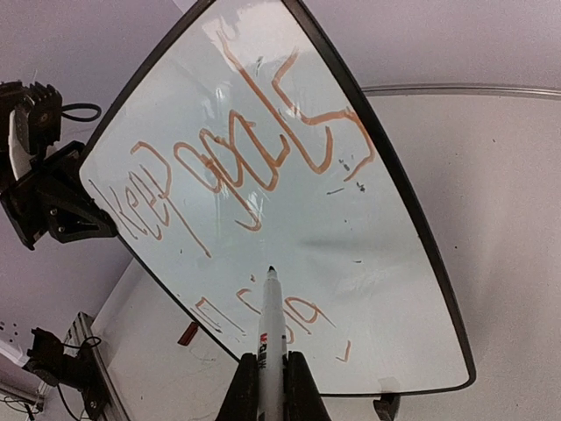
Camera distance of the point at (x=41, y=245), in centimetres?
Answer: 54 centimetres.
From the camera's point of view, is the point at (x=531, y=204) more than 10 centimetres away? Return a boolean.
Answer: True
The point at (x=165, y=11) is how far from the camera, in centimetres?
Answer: It's 63 centimetres away.
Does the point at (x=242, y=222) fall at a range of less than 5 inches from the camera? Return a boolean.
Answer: False
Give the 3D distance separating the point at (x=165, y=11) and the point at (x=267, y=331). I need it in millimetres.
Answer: Roughly 820 millimetres in a straight line.
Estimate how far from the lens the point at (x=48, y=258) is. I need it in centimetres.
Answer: About 55 centimetres from the camera.
